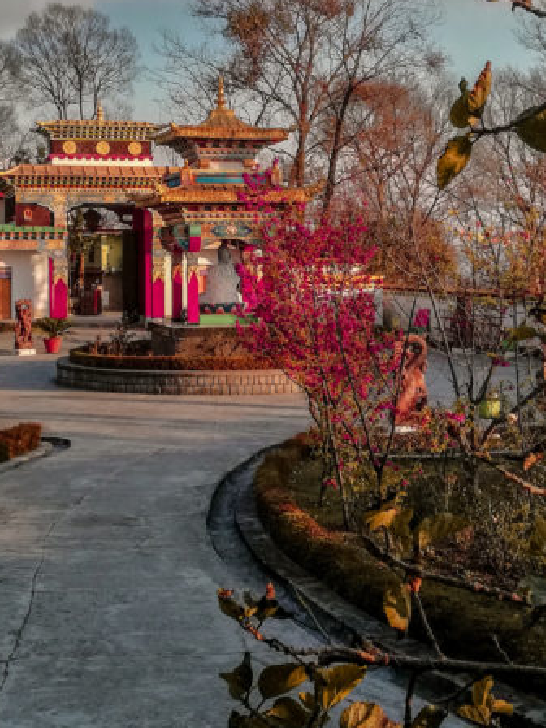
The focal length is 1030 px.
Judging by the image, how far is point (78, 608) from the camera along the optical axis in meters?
6.14

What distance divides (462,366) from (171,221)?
7248 mm

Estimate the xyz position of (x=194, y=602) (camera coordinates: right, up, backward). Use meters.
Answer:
(-0.47, -1.37, -6.29)

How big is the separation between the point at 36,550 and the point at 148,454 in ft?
13.9

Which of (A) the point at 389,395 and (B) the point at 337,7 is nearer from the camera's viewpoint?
(A) the point at 389,395

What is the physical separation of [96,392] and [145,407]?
7.39 ft

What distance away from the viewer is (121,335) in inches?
867

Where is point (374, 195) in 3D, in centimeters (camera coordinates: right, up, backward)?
(240, 401, -2413)

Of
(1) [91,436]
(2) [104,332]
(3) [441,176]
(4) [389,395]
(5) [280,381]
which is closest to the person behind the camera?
(3) [441,176]

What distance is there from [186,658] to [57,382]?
14.4 metres

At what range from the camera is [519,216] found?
11.5 m

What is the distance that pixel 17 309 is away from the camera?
2595cm

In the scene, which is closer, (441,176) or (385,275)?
(441,176)

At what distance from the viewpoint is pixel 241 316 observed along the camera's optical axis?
20.1 meters

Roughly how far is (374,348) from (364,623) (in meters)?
3.57

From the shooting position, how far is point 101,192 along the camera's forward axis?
2728cm

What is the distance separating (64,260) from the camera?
2800 cm

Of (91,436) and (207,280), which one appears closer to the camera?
(91,436)

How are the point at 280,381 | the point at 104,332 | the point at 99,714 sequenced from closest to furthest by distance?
the point at 99,714 → the point at 280,381 → the point at 104,332

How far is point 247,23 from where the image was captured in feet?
81.4

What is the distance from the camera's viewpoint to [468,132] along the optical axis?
862mm

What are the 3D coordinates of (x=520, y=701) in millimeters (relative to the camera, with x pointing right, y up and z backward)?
(1032, -1387, -4577)

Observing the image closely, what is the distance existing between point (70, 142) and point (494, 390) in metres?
19.5
